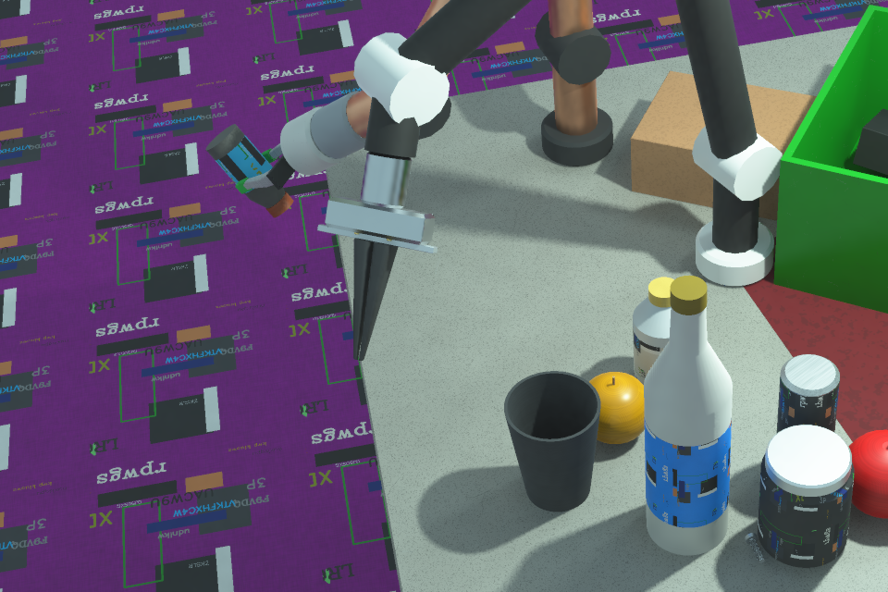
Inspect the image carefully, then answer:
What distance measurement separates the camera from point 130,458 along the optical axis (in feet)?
8.867

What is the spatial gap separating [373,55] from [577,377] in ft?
1.167

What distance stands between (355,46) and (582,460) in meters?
2.142

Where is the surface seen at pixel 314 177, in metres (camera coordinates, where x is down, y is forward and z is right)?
(-0.232, 3.207, -0.253)

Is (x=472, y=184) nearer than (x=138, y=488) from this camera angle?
Yes

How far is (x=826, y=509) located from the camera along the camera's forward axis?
1.437 m

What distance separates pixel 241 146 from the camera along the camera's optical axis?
1.818 metres

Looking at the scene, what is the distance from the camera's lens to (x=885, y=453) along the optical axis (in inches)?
58.64

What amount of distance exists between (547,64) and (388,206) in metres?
1.930

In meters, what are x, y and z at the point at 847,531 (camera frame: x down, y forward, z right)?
(0.214, 1.494, 0.366)

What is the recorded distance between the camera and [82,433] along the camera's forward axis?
9.039 ft

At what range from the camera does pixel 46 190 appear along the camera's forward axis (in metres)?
3.259

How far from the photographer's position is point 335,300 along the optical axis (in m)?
2.939

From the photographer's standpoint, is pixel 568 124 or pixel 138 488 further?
pixel 138 488

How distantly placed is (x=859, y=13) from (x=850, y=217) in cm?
190.0

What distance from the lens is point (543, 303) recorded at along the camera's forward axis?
70.40 inches

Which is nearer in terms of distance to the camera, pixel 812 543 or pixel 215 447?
pixel 812 543
